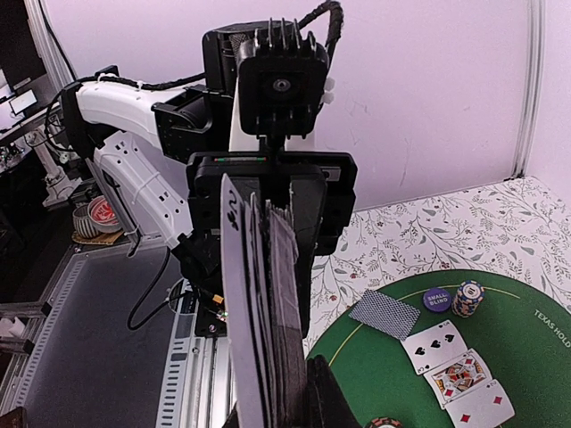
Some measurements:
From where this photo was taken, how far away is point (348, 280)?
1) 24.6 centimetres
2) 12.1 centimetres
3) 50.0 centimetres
3
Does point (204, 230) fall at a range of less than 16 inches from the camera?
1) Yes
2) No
1
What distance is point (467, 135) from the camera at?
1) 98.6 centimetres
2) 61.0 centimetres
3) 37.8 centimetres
2
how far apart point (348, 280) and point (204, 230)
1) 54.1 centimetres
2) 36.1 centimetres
2
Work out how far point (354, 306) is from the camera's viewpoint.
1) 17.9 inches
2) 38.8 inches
1
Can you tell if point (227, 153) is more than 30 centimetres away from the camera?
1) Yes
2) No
2
